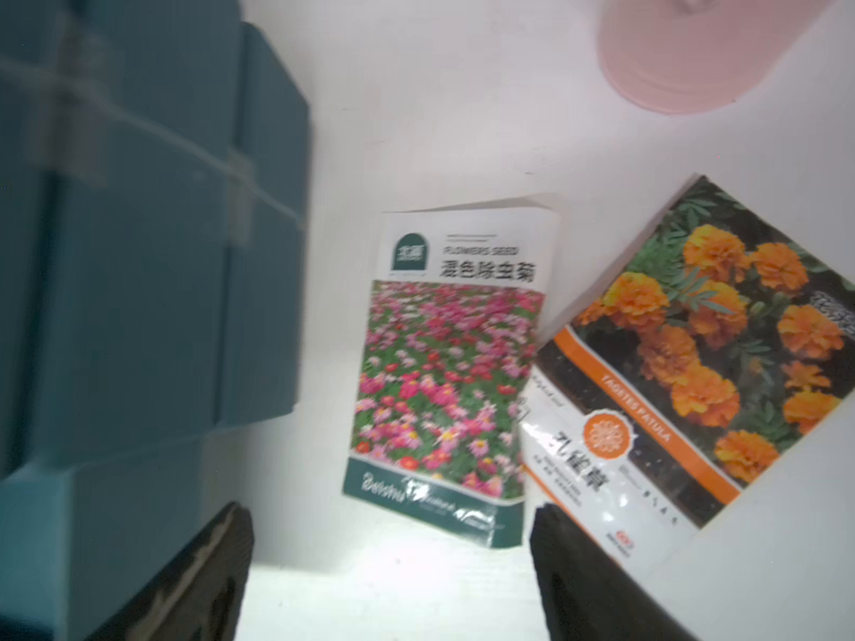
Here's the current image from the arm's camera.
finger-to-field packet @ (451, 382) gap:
11.7 cm
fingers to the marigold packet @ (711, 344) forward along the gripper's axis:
9.6 cm
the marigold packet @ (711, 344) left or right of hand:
Right
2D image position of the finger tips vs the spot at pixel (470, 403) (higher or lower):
Lower
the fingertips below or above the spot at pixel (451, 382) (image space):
Below
